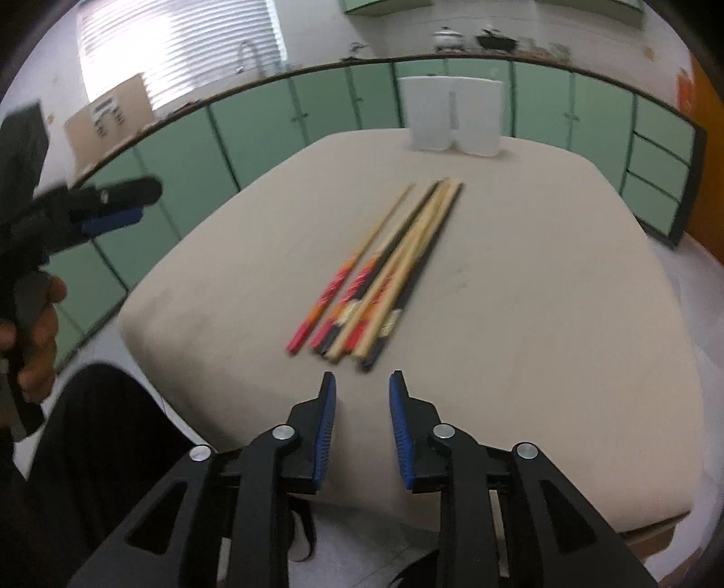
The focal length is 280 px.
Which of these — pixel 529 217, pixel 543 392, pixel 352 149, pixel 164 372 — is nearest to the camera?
pixel 543 392

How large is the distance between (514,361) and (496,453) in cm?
8.0

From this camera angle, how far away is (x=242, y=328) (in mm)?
185

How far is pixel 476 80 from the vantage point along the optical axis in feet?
0.829

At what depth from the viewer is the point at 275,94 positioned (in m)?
1.159

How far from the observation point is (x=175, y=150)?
3.295ft

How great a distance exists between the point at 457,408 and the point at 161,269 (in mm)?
350

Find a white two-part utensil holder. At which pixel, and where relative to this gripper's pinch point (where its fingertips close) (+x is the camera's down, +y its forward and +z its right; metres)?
(451, 118), offset (-0.315, 0.195, 0.131)

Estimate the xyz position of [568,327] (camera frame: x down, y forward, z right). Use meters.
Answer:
(0.013, 0.139, 0.130)

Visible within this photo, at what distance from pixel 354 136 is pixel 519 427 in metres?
0.586

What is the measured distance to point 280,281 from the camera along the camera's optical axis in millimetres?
213

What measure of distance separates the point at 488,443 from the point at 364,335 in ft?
0.290

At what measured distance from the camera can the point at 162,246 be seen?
1209mm

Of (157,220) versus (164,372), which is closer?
(164,372)

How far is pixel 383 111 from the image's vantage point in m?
1.677

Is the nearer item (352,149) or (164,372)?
(164,372)

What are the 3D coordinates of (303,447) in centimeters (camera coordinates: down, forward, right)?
(4.2, 7.5, -1.8)

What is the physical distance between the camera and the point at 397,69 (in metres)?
1.475

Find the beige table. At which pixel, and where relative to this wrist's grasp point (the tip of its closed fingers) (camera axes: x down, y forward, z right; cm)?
(542,317), offset (-3.0, 1.9, 11.3)
